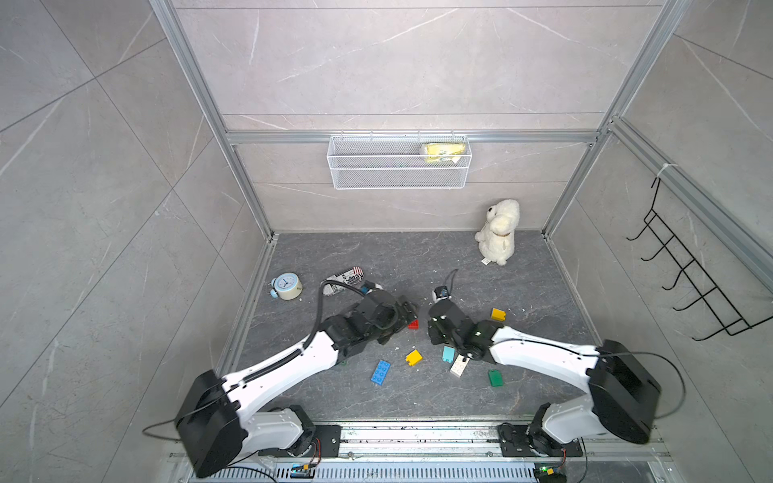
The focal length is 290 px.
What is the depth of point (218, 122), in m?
0.885
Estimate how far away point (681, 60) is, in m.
0.694
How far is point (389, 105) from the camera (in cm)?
87.1
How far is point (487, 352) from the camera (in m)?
0.590
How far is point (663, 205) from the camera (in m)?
0.753
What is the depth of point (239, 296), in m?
1.079
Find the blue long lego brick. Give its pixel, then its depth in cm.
(381, 371), 85.4 cm
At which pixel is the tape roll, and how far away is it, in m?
(287, 285), 1.012 m
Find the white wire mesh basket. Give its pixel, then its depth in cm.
(424, 162), 91.4 cm
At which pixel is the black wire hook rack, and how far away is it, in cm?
(732, 322), 59.1 cm
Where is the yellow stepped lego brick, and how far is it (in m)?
(414, 357), 0.886 m
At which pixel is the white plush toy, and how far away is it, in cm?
(495, 242), 107.3 cm
